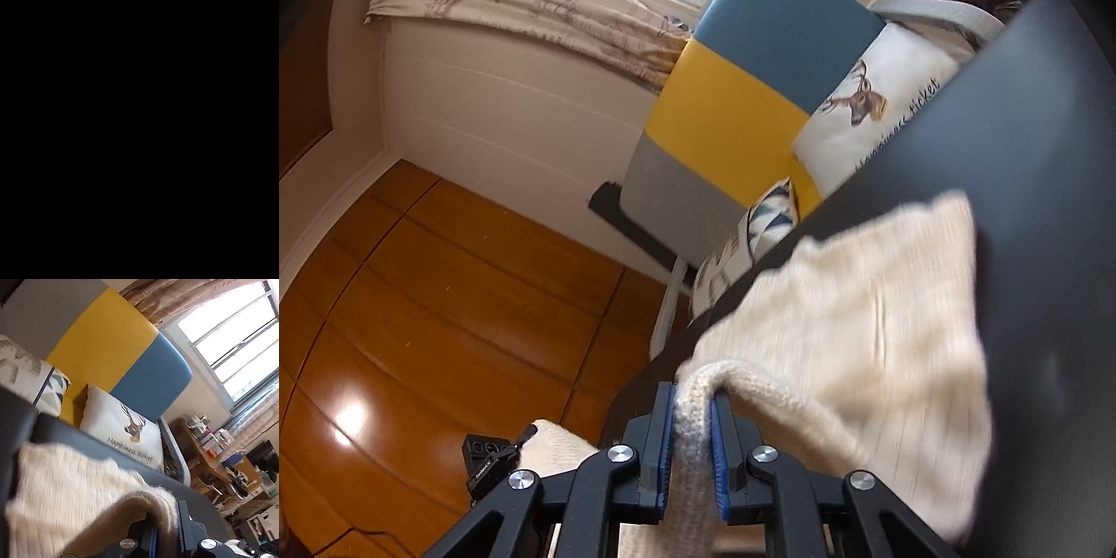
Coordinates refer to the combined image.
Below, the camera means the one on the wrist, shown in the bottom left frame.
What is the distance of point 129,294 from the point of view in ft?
3.111

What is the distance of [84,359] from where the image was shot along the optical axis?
887mm

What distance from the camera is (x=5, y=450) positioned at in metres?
0.280

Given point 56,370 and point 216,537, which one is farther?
point 56,370

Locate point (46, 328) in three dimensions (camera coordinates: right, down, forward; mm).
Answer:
(-430, -426, 746)

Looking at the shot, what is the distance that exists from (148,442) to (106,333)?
1.941 ft

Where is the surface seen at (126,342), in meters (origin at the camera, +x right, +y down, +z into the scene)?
(-0.075, -0.385, 0.927)

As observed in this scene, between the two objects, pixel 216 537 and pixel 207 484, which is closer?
pixel 216 537

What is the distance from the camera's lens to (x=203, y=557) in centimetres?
6.1

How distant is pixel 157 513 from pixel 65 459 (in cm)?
30.3

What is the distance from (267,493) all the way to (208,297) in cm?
264.2

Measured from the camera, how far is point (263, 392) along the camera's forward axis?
5.460 ft

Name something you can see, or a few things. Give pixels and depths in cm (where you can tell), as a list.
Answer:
- cluttered desk (223, 460)
- cream knitted sweater (65, 495): 28.2 cm
- deer-print pillow (125, 428): 90.8 cm

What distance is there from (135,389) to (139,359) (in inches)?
6.45

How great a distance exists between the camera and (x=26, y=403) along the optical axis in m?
0.405

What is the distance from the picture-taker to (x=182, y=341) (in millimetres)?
1312

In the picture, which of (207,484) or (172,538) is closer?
(172,538)

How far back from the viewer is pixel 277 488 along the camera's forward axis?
7.791 feet
